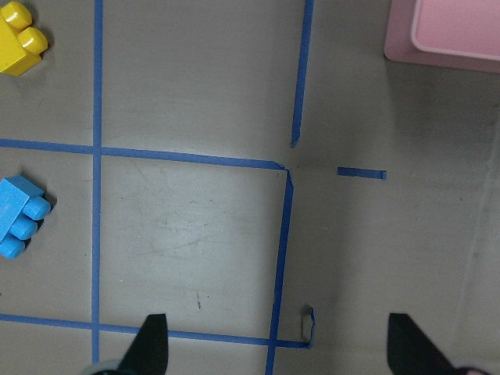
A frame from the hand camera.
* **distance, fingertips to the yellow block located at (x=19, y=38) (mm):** 421
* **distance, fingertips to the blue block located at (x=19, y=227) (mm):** 404
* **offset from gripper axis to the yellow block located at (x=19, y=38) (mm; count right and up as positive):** [-270, 195]
